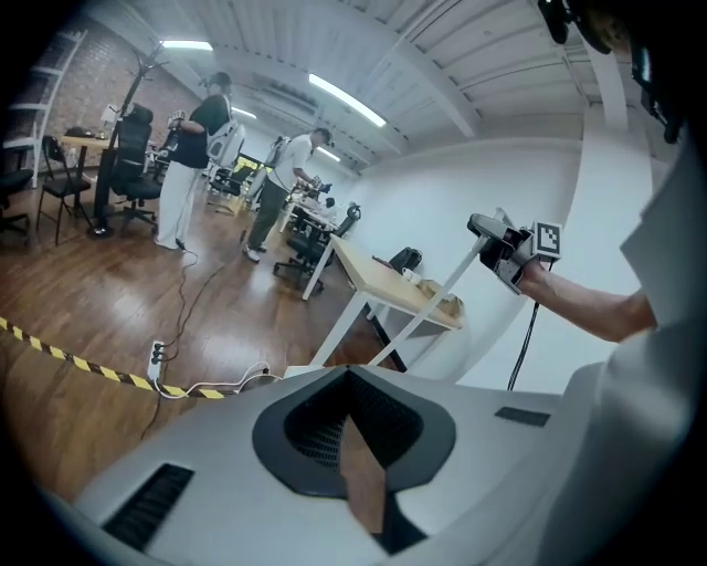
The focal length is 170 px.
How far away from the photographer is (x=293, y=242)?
1.769 m

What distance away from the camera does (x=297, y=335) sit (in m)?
1.257

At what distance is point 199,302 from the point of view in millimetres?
947

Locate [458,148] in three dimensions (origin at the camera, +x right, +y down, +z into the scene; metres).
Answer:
(1.469, -1.743, 1.638)

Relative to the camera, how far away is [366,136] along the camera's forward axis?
338.6cm

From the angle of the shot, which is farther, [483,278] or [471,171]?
[471,171]

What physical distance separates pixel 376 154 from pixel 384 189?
191.5 centimetres

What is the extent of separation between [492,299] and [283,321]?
5.398 feet

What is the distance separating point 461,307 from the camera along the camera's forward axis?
1.127 m

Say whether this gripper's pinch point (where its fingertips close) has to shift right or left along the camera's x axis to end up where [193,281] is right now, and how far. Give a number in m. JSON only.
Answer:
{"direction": "left", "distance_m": 1.252}

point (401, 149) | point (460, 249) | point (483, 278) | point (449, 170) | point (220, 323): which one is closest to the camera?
point (220, 323)

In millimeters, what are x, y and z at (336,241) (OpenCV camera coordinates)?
(-101, -306, 1329)

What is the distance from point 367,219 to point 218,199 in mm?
3570

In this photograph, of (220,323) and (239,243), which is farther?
(239,243)

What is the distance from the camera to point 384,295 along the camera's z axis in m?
0.776

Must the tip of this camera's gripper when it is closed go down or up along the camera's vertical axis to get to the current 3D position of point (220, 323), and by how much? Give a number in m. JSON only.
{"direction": "down", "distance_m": 0.244}

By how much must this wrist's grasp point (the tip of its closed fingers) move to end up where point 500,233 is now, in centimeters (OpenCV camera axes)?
(28.2, -14.0, 13.7)

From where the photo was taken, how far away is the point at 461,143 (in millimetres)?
1568

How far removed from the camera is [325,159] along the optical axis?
14.466ft

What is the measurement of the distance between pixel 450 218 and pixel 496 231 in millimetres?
1660

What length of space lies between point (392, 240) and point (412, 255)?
77.8cm

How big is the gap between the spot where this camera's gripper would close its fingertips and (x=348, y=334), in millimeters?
1597

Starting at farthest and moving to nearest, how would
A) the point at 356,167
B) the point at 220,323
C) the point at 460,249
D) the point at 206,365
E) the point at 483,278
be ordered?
1. the point at 356,167
2. the point at 460,249
3. the point at 483,278
4. the point at 220,323
5. the point at 206,365

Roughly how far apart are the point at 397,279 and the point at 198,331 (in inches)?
56.27

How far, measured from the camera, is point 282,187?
1623 mm

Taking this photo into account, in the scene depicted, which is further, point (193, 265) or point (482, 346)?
point (193, 265)

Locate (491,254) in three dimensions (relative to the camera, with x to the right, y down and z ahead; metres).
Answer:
(0.307, -0.053, 0.293)
